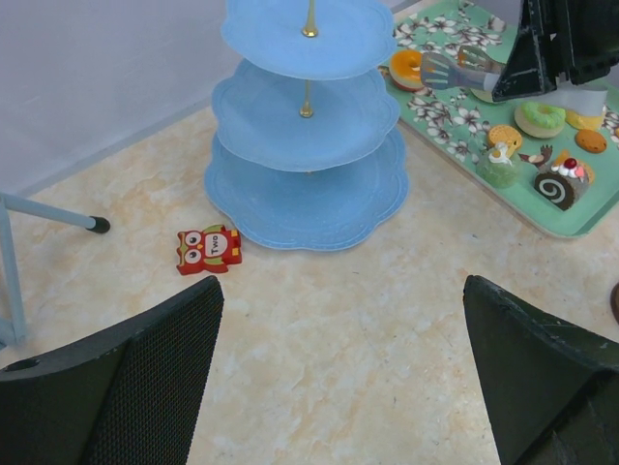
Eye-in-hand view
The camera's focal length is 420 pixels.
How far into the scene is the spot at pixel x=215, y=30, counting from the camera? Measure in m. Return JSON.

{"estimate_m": 0.593}

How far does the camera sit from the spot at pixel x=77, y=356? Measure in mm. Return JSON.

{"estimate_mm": 84}

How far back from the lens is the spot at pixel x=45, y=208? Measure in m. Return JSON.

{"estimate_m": 0.427}

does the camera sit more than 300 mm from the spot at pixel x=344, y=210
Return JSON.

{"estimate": true}

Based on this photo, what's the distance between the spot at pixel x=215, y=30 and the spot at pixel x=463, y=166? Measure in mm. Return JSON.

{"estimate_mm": 393}

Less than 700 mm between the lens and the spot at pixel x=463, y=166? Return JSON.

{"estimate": true}

